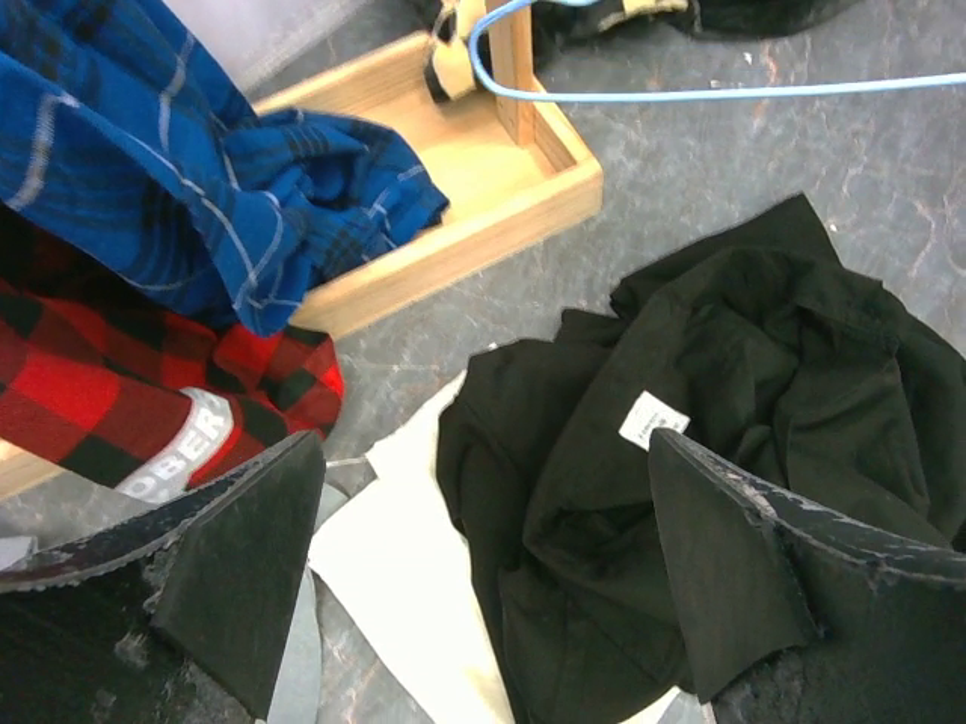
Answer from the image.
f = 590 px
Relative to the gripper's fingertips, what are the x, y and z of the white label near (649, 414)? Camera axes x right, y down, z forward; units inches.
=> (3.9, 0.5, 8.4)
